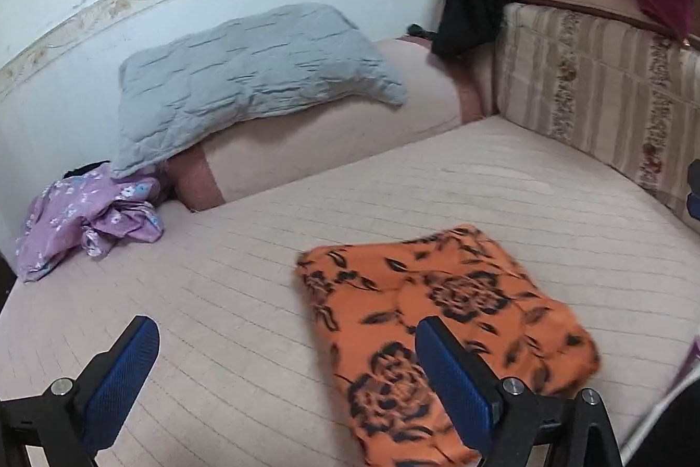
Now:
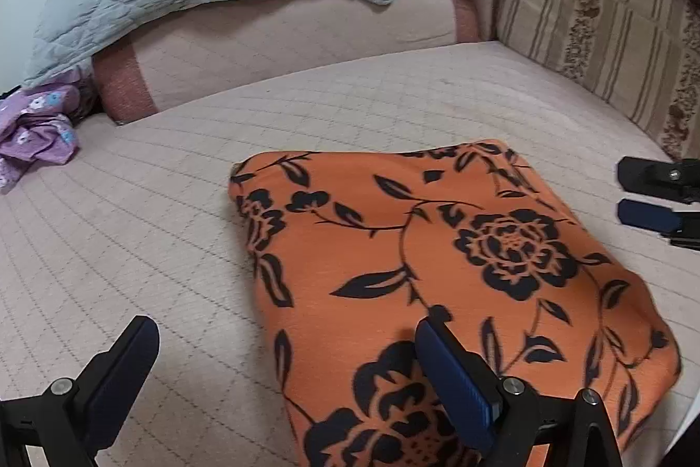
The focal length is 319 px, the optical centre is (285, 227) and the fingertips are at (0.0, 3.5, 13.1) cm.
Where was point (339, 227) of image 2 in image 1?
[362, 290]
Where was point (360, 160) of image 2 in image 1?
[376, 249]
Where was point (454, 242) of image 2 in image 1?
[428, 294]
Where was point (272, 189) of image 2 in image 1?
[325, 270]
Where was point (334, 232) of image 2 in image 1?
[360, 292]
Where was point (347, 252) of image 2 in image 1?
[367, 302]
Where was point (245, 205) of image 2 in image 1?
[308, 279]
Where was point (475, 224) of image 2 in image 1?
[443, 283]
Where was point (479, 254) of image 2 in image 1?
[442, 300]
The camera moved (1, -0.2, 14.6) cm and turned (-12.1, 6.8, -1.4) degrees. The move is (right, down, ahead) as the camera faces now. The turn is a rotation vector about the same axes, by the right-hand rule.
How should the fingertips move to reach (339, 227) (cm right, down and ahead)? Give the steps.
In image 1: (362, 290)
Lens distortion: too large to triangulate
Estimated depth ≈ 16.5 cm
Right of the camera = (x - centre x) * depth / focal length = (339 - 285) * 16.5 / 319 = 2.8 cm
Down from the camera = (y - centre y) * depth / focal length = (227 - 227) * 16.5 / 319 = 0.0 cm
Offset = (right, down, depth) - fingertips = (2.8, 0.0, 16.5) - (0.0, 3.5, 13.1) = (2.8, -3.5, 3.4) cm
Between the fingers? no
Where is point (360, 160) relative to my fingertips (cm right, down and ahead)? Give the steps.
In image 1: (376, 249)
Lens distortion: too large to triangulate
Estimated depth ≈ 21.9 cm
Right of the camera ≈ 5.3 cm
Down from the camera ≈ -4.8 cm
Offset = (right, down, depth) - fingertips = (5.3, -4.8, 21.9) - (0.0, 3.5, 13.1) = (5.3, -8.3, 8.8) cm
Between the fingers? no
